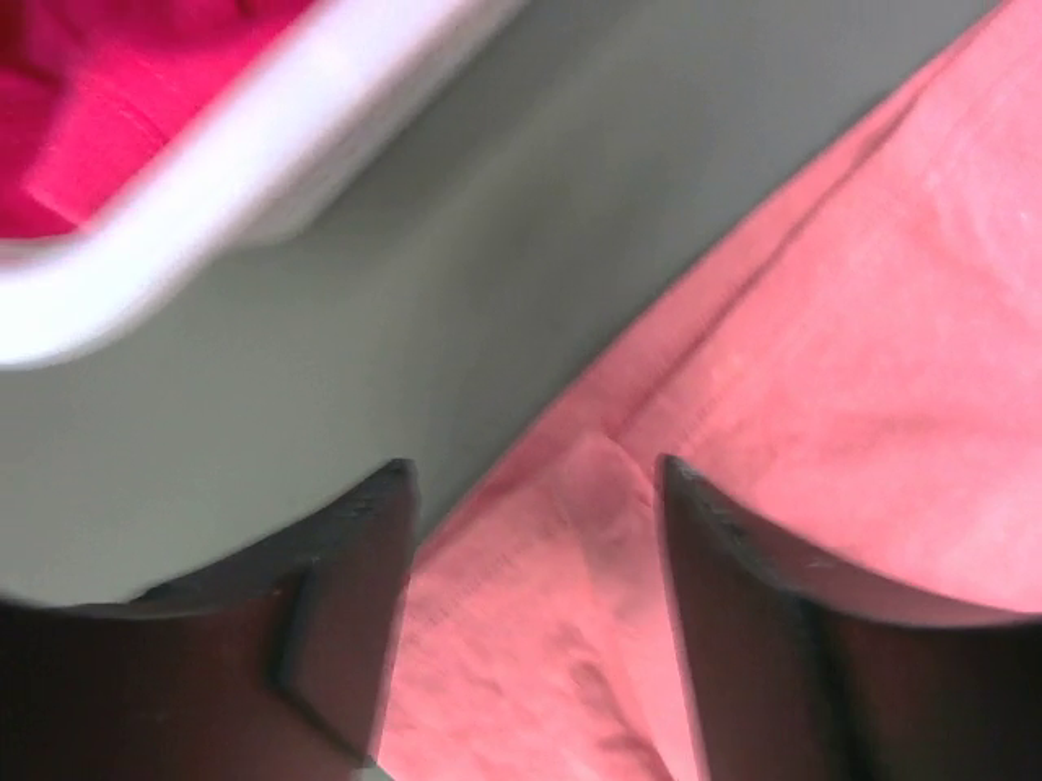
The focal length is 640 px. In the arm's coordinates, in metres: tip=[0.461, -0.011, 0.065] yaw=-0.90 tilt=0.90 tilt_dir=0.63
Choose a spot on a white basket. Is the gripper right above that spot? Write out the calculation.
White basket: at (254, 170)
Going straight down, the gripper lands at: (528, 460)
Offset right in the picture ≈ -0.041 m
Offset up in the picture ≈ 0.049 m
Picture right, in the arm's axes = (cos(yaw), sin(yaw)) = (cos(-0.90), sin(-0.90)) = (0.622, -0.783)
Picture up, in the arm's axes = (-sin(yaw), cos(yaw)) = (0.783, 0.622)
Move = offset right × picture right + offset up × picture up = -0.041 × (0.622, -0.783) + 0.049 × (0.783, 0.622) = (0.013, 0.063) m
New position = tip + move = (0.461, -0.011) + (0.013, 0.063) = (0.474, 0.052) m
Length of the move = √(0.013² + 0.063²) = 0.064 m
Lined up (within 0.02 m)? 0.064 ≥ 0.02, so no
